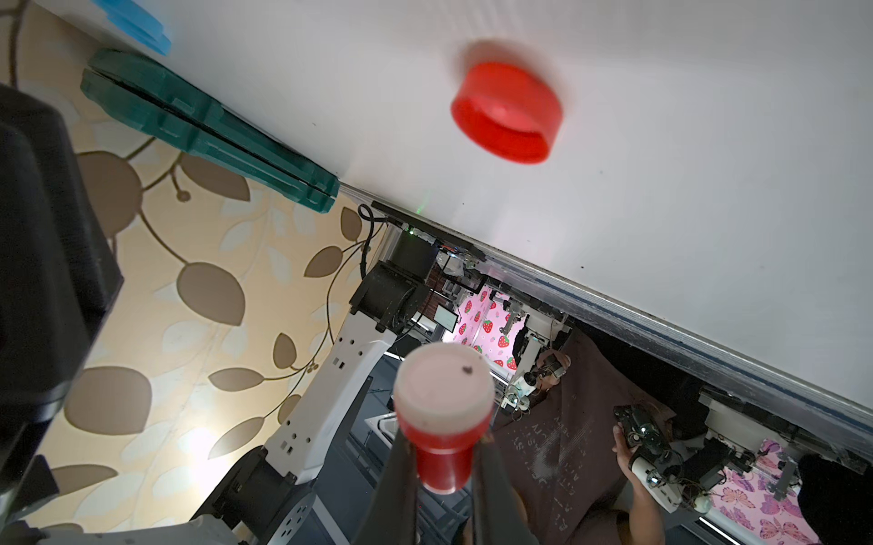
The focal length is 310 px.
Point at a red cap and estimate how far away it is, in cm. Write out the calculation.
Pixel: (507, 112)
Edge pixels: (461, 87), (555, 136)
Apparent span = sqrt((555 - 461)^2 + (136 - 87)^2) = 106 px
Physical span: about 2.3 cm
Distance = focal length * physical span / apparent span = 310 * 2.3 / 106 = 6.7 cm
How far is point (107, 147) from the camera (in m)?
0.395
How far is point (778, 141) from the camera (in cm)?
4.6
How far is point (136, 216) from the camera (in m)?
0.436
